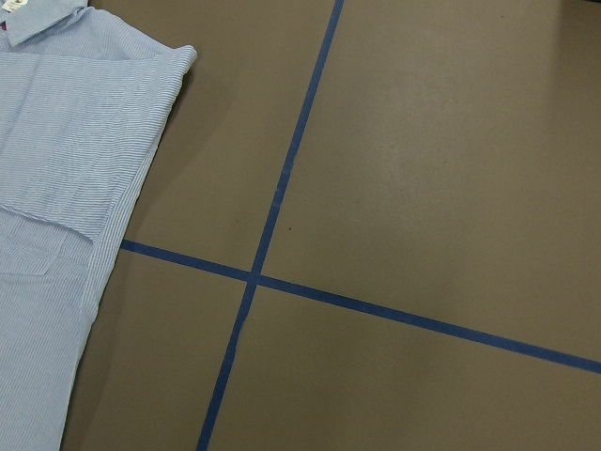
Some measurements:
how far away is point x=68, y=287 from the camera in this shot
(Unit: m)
About 0.43 metres
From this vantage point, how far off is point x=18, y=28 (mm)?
About 520 millimetres
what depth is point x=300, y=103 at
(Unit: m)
About 0.48 metres
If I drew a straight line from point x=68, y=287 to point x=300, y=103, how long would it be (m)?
About 0.31 metres
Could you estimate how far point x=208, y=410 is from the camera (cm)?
About 39 centimetres
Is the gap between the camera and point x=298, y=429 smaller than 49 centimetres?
Yep
